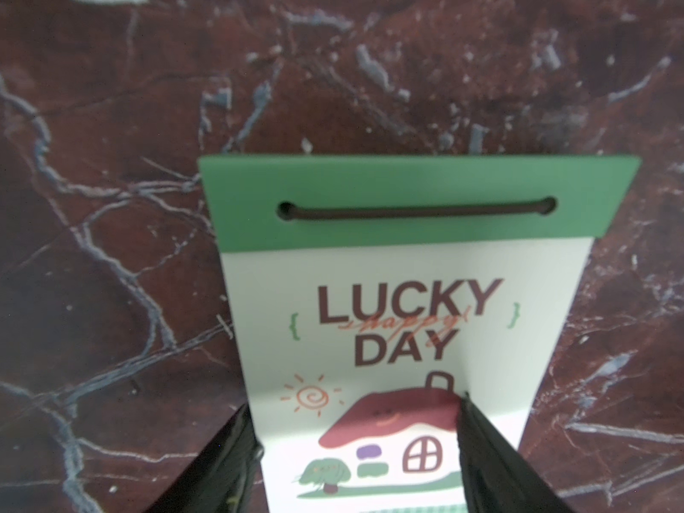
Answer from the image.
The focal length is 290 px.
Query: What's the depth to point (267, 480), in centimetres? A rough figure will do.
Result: 10
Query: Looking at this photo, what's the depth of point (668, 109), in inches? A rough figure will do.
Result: 3
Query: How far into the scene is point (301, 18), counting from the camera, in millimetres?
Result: 63
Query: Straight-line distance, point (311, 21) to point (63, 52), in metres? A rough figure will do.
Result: 0.05
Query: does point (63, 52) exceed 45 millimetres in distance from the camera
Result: Yes.
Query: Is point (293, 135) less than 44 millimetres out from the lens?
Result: No.
